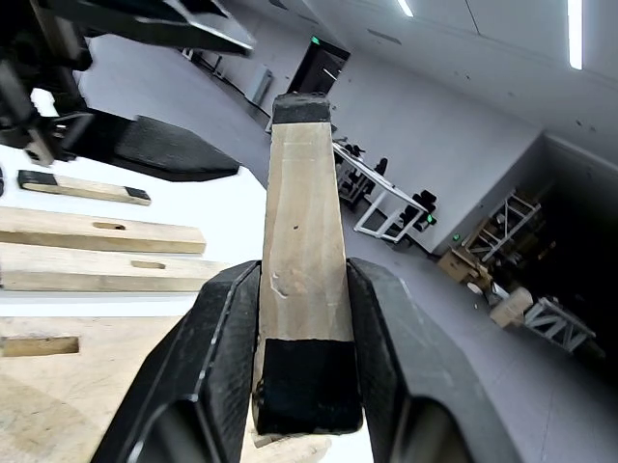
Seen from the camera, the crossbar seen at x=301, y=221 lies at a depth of 101 mm.
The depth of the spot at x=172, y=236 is 347 mm.
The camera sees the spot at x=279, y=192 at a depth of 110 mm.
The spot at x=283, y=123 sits 128 mm from the camera.
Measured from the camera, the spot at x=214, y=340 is 58 mm away.
